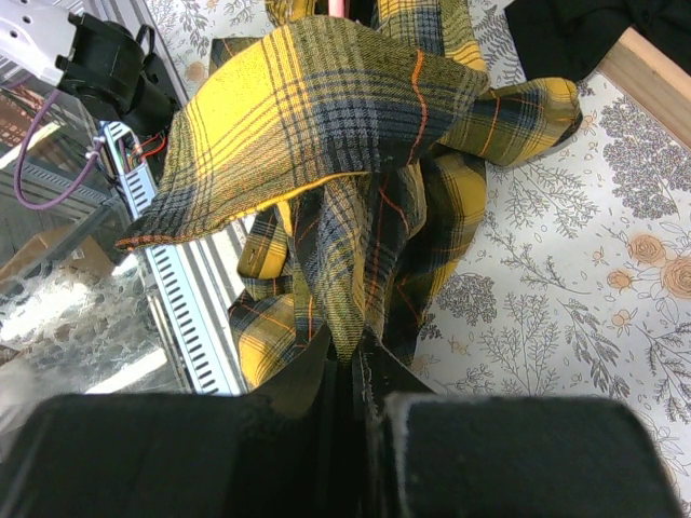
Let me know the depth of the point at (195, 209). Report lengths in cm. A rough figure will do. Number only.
13
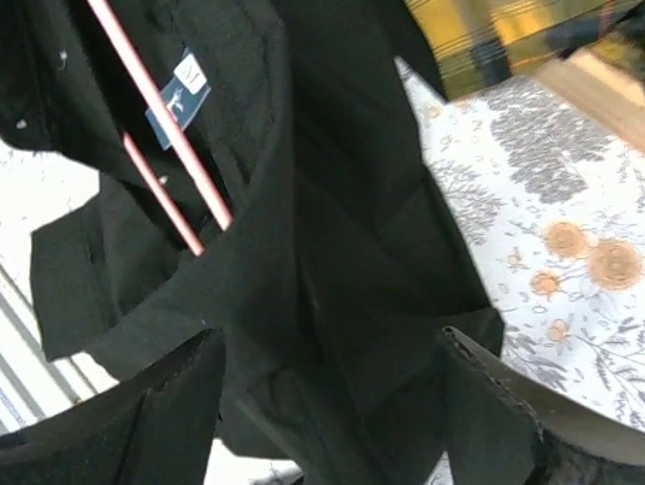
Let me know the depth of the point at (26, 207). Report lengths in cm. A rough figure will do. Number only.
48
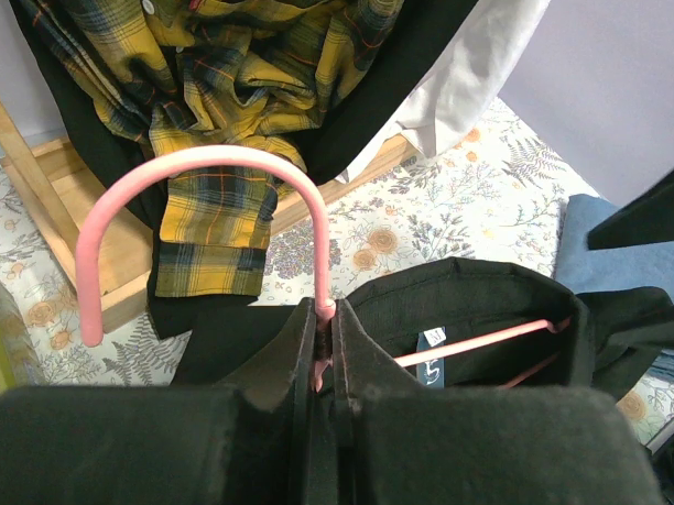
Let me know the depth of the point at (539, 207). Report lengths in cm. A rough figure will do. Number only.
65
